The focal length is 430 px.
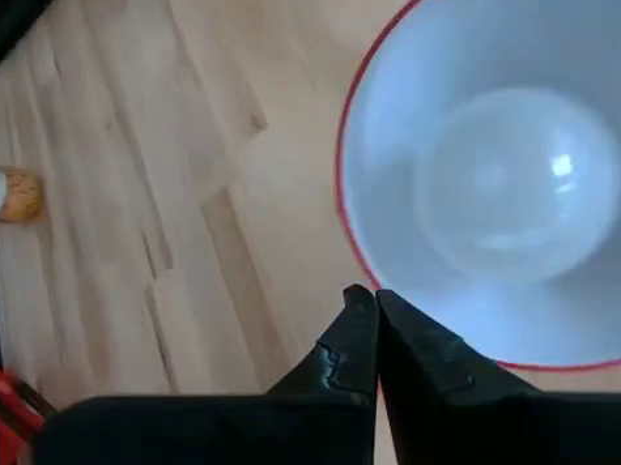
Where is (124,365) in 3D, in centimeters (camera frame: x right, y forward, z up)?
(-16.4, 38.2, -11.8)

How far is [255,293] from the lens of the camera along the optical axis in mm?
320

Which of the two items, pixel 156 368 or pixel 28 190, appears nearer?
pixel 156 368

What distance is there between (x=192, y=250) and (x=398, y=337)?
0.30 m

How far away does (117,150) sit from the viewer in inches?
16.84

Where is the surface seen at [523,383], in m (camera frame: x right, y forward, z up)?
(0.031, 0.058, -0.022)

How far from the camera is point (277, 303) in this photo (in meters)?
0.31

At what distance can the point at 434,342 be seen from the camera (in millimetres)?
73

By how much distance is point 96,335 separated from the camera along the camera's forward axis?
0.41 meters

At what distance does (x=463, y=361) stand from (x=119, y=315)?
388mm

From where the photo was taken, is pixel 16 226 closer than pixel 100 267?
No

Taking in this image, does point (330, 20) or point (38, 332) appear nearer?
point (330, 20)

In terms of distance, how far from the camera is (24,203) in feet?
1.53

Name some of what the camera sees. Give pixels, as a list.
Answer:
- shade (370, 167)
- lightbulb (519, 188)

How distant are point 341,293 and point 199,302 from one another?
0.13m

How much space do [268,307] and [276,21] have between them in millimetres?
229

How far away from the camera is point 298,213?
1.016 feet

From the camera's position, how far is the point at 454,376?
0.06 meters
